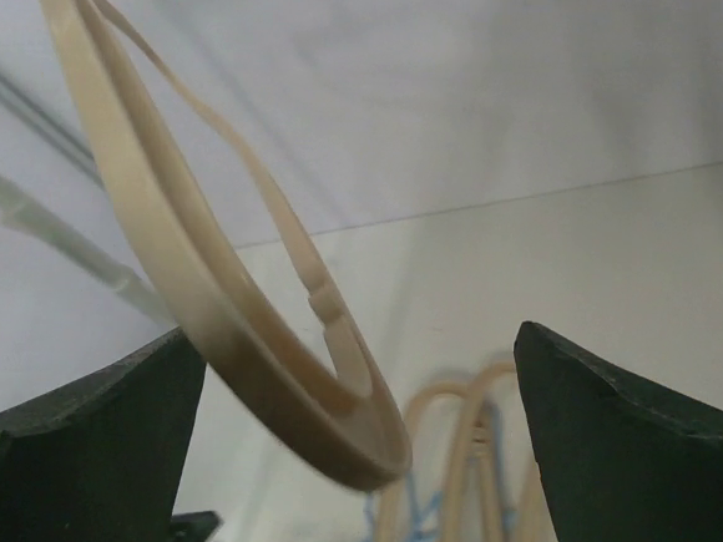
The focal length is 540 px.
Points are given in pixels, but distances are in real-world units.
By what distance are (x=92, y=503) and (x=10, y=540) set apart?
20 millimetres

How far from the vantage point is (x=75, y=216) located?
794mm

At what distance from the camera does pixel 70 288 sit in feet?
2.555

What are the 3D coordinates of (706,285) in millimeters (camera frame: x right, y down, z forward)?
(296, 13, 455)

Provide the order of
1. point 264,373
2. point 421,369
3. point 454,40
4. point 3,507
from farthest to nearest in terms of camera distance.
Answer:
point 421,369 → point 454,40 → point 264,373 → point 3,507

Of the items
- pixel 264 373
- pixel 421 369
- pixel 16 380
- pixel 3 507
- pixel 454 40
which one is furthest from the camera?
pixel 16 380

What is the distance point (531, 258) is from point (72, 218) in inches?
25.44

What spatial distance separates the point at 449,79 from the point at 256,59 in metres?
0.212

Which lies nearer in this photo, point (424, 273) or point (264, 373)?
point (264, 373)

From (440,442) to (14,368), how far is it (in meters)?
0.576

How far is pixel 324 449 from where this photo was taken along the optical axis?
0.336ft

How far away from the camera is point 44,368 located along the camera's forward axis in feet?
2.431

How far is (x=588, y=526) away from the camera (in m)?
0.100

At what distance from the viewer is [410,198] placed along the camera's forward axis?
69.7cm

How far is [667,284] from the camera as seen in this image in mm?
474

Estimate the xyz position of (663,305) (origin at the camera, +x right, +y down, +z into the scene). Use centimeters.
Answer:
(26.4, 3.0, 46.4)

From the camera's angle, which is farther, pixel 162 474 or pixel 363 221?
pixel 363 221

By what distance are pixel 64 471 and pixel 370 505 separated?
46.6 cm

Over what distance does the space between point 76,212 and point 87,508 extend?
81.3cm

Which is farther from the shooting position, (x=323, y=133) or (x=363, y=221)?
(x=363, y=221)

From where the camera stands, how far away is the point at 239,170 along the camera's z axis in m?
0.753

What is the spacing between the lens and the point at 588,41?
46.4 cm

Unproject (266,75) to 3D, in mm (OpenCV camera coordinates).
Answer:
(-106, -219, 600)
